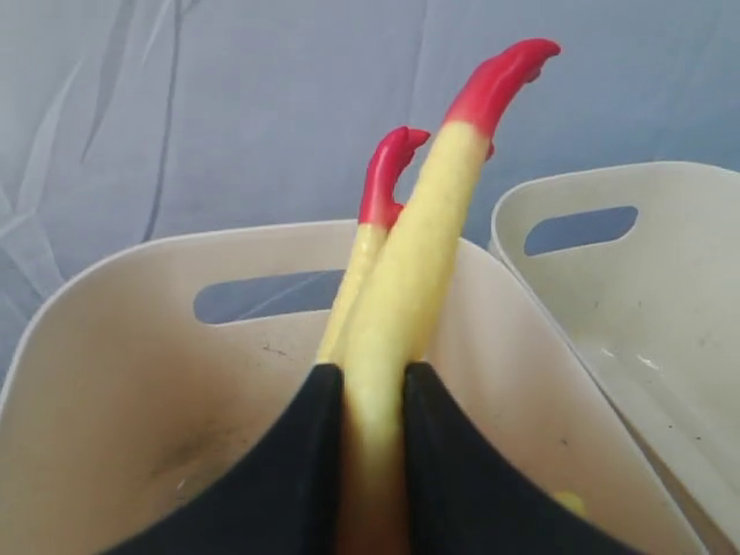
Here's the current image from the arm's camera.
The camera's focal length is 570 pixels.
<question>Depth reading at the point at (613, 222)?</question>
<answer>~13.9 inches</answer>
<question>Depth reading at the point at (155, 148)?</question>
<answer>~13.5 inches</answer>
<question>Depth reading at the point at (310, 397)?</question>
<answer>~3.9 inches</answer>
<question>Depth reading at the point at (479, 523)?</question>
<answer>~2.5 inches</answer>
